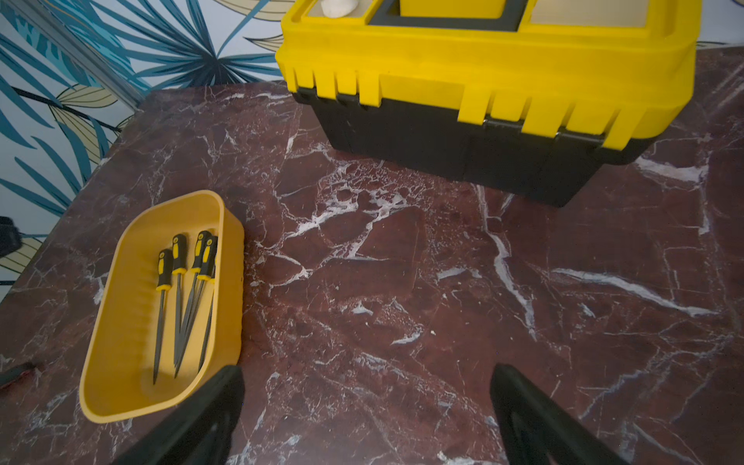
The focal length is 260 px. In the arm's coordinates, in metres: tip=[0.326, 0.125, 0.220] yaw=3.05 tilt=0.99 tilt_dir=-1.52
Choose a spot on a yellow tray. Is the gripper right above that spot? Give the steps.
Yellow tray: pixel (120, 394)
Where the gripper would land: (408, 384)
Error right in the image ≈ -0.322 m
Error up in the image ≈ -0.014 m
Image right, in the arm's axes = (cos(yaw), sin(yaw)) = (cos(3.05), sin(3.05)) = (-0.996, 0.091)
Image up, in the arm's axes = (-sin(yaw), cos(yaw)) = (-0.091, -0.996)
Move = error right * image right + error up * image up = -0.322 * (-0.996, 0.091) + (-0.014) * (-0.091, -0.996) = (0.322, -0.015) m
New position = tip + move = (0.326, 0.125) + (0.322, -0.015) = (0.648, 0.110) m
Distance to move = sqrt(0.322^2 + (-0.015)^2) = 0.322 m
Lined up (within 0.02 m)? 0.322 >= 0.02, so no
